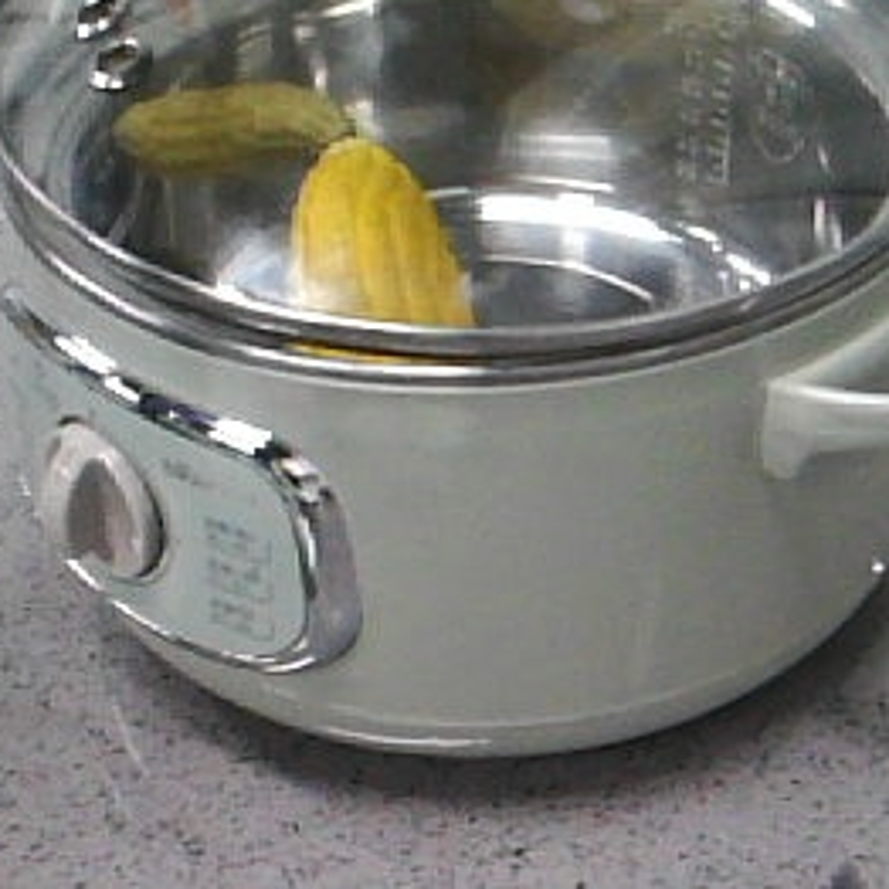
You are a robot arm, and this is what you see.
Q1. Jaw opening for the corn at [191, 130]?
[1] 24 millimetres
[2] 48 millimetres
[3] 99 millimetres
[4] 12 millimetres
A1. [1] 24 millimetres

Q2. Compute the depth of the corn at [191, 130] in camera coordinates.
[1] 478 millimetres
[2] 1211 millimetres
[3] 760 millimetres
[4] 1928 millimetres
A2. [1] 478 millimetres

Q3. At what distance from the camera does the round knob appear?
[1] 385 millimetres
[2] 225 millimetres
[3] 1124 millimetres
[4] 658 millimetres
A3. [1] 385 millimetres

